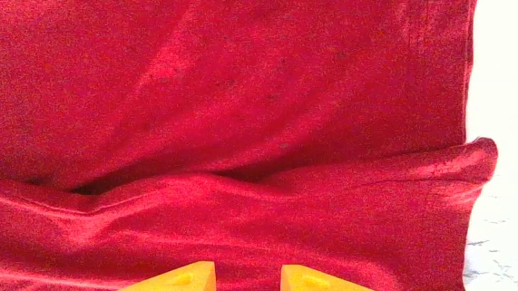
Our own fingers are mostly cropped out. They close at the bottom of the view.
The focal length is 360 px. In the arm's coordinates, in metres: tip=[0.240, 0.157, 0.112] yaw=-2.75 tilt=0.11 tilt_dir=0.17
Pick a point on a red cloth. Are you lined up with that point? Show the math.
Red cloth: at (203, 72)
Spot straight below the gripper: (270, 138)
Error right in the image ≈ -0.033 m
Error up in the image ≈ 0.033 m
Image right, in the arm's axes = (cos(yaw), sin(yaw)) = (cos(-2.75), sin(-2.75)) = (-0.924, -0.382)
Image up, in the arm's axes = (-sin(yaw), cos(yaw)) = (0.382, -0.924)
Move = error right × image right + error up × image up = -0.033 × (-0.924, -0.382) + 0.033 × (0.382, -0.924) = (0.043, -0.018) m
Target = tip + move = (0.240, 0.157) + (0.043, -0.018) = (0.283, 0.139) m
Distance to move = √(0.043² + (-0.018)²) = 0.047 m
Lined up (within 0.02 m)? 0.047 ≥ 0.02, so no
